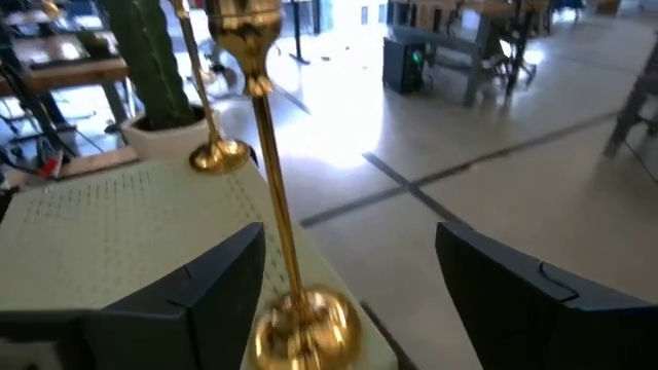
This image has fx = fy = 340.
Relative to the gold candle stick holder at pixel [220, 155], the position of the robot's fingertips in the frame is lower.
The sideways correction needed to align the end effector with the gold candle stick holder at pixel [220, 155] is 12.8 cm to the left.
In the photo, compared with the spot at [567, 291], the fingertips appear higher.
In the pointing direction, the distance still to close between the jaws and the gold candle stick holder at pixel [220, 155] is 25.6 cm.
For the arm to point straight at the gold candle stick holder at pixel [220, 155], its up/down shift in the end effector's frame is 4.5 cm down.
